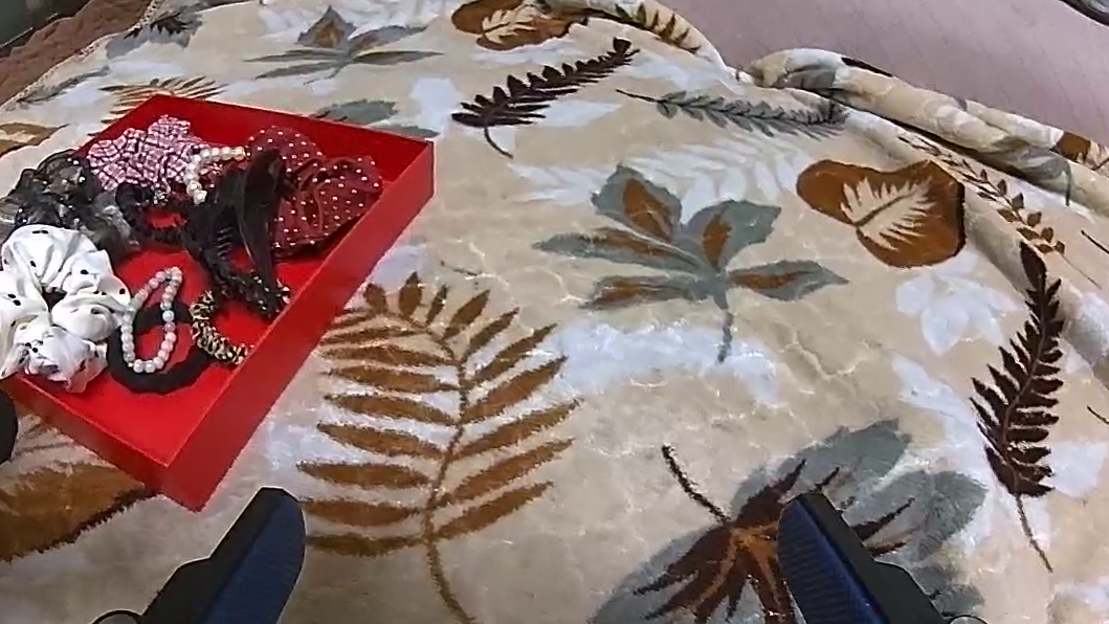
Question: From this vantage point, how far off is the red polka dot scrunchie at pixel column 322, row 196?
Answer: 32.5 cm

